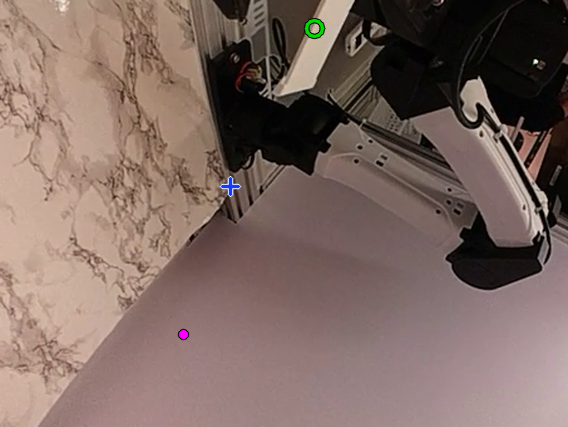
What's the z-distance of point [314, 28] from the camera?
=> 13.6 centimeters
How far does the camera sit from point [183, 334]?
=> 61.1 centimeters
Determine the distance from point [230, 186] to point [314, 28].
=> 53.4 centimeters
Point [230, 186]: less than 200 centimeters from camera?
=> yes
